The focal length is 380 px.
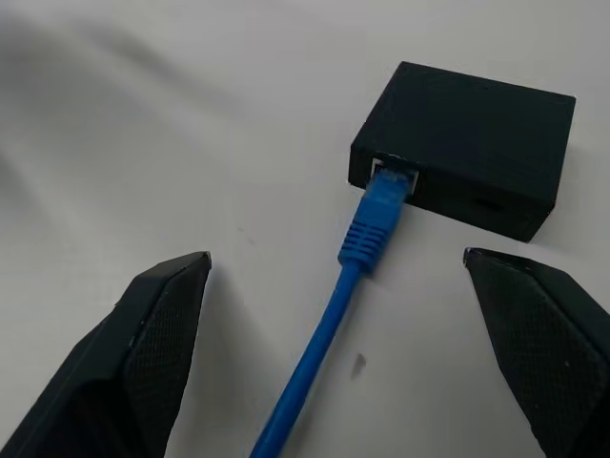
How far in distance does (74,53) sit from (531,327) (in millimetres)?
216

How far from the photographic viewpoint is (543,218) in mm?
100

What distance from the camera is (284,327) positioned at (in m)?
0.10

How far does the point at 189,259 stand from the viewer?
0.287ft

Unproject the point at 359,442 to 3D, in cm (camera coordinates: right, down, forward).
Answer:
(1.3, 4.8, 8.3)

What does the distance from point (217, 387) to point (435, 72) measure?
4.67 inches

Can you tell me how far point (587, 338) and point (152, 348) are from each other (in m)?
0.07

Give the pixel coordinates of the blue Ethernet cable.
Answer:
(368, 239)

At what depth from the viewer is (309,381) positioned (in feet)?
0.27

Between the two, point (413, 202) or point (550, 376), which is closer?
point (550, 376)

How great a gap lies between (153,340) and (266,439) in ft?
0.10

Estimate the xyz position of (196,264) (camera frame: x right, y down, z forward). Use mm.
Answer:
(-24, 8, 86)

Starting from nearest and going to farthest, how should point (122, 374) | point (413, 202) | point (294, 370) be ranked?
point (122, 374)
point (294, 370)
point (413, 202)

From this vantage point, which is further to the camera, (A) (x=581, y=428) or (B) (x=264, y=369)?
(B) (x=264, y=369)

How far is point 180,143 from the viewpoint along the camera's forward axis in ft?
0.46

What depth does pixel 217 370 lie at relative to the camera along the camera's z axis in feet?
0.31

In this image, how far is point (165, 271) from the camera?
0.08 m

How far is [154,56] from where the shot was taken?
17.5 centimetres
